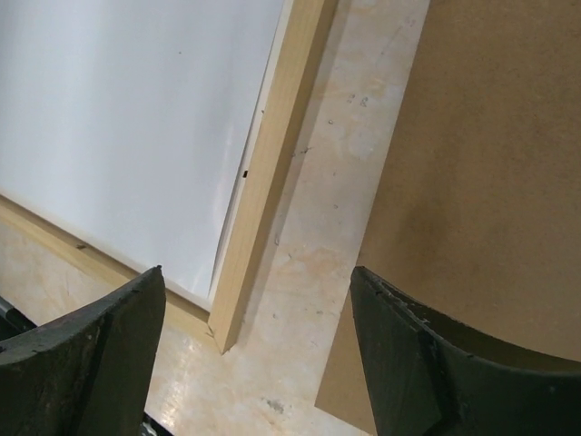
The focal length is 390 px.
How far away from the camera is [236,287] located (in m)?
0.23

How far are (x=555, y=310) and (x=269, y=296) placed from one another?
14.0 cm

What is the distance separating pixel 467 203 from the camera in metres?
0.18

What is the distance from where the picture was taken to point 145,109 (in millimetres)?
246

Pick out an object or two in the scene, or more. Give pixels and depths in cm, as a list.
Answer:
- brown board [536,163]: 17.0 cm
- white sheet [101,118]: 26.1 cm

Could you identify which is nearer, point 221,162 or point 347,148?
point 347,148

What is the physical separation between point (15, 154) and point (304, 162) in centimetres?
24.8

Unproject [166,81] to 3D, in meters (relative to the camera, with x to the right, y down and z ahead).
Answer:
(-0.076, -0.084, 0.236)

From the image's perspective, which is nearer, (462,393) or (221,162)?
(462,393)

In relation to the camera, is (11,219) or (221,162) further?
(11,219)

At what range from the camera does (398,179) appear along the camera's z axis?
0.19 metres

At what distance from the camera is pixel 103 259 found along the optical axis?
0.902ft

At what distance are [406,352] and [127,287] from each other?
3.16 inches

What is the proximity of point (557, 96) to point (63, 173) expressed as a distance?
1.000 feet

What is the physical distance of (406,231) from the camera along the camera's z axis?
0.20m

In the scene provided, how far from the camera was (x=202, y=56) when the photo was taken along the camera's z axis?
0.22m

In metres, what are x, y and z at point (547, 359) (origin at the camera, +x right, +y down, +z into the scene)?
(0.046, 0.025, 0.072)

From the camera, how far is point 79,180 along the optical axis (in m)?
0.28
